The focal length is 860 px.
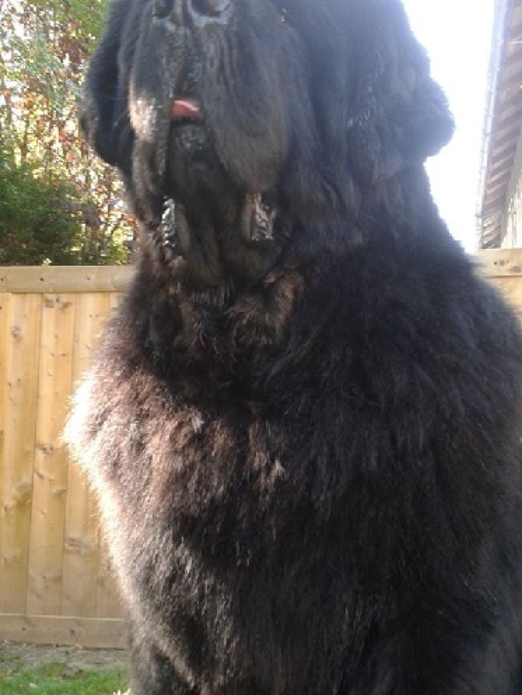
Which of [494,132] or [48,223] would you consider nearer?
[48,223]

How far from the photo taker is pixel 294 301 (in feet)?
5.78

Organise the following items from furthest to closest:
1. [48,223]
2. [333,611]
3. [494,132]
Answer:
[494,132], [48,223], [333,611]

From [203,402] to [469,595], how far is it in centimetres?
63

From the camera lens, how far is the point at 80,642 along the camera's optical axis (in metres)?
5.04

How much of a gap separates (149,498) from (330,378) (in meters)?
0.44

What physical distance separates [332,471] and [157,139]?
74 cm

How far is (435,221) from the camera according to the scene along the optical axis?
6.09ft

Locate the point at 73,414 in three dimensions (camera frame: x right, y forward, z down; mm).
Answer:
(-458, 2116, 163)

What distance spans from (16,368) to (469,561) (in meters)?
4.07

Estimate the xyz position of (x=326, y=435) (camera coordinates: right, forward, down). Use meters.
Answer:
(0.12, 1.63, 0.17)

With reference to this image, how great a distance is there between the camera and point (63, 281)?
512 centimetres

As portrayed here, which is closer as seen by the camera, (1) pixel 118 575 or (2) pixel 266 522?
(2) pixel 266 522

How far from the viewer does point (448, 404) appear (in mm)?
1653

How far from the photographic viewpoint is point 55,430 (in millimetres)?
5124

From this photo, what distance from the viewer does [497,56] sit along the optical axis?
9.75 m

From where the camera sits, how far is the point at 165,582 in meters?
1.71

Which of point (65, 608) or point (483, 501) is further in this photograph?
point (65, 608)

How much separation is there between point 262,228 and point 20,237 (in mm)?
8084

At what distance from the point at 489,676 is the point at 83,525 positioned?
12.4 ft

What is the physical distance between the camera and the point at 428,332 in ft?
5.58

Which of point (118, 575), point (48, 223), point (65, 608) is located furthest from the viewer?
point (48, 223)

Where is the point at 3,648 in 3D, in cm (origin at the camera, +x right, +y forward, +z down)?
(-148, 503, 172)
